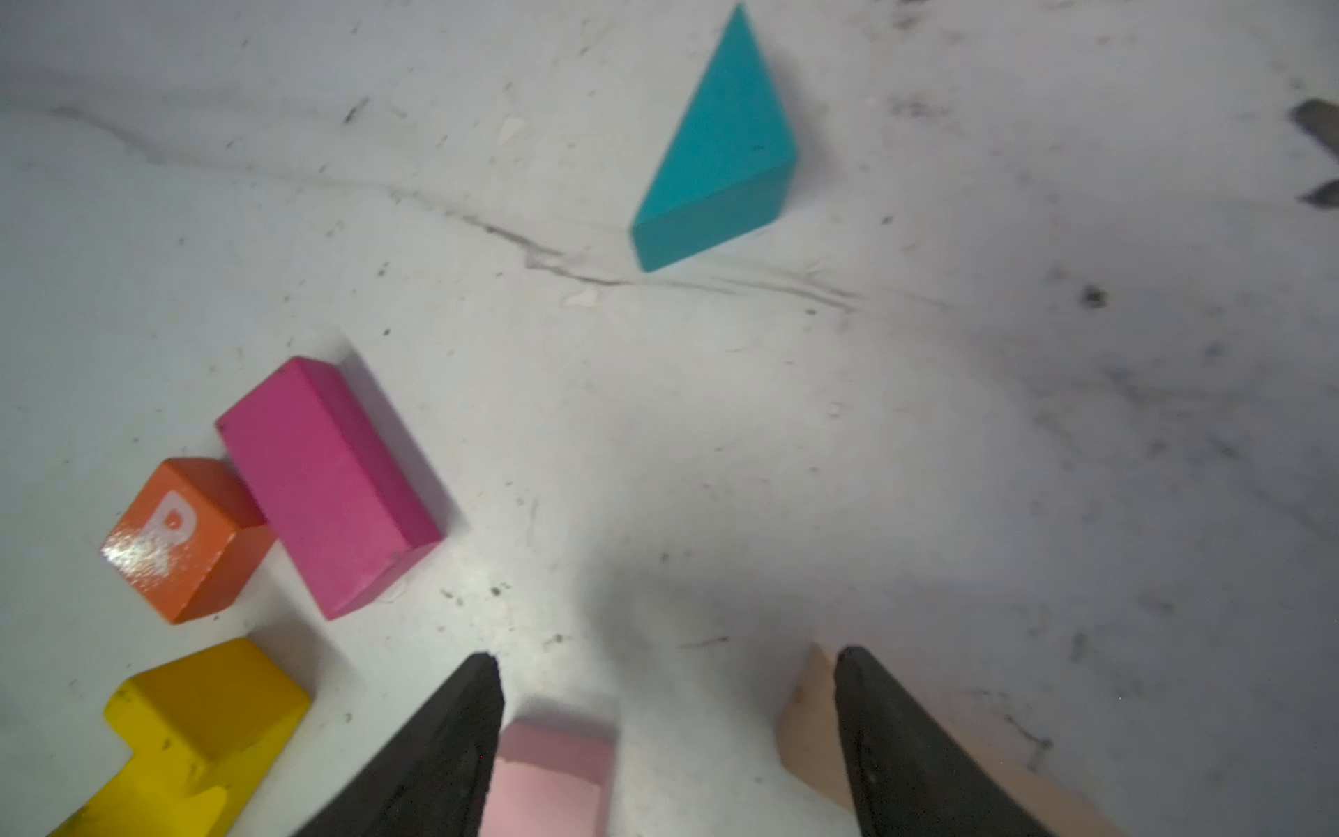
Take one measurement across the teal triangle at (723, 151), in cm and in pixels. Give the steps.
Real size ≈ 2.9 cm
Edge pixels: (678, 130), (791, 184)
Size in pixels = √((791 - 678)² + (184 - 130)²) = 125 px
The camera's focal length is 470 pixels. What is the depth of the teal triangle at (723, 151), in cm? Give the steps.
Distance from the camera = focal length × real size / size in pixels = 470 × 2.9 / 125 = 10.9 cm
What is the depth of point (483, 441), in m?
0.134
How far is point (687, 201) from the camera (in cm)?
10.6
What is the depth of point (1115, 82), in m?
0.130
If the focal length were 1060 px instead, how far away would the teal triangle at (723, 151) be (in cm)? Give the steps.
Distance from the camera = focal length × real size / size in pixels = 1060 × 2.9 / 125 = 24.6 cm
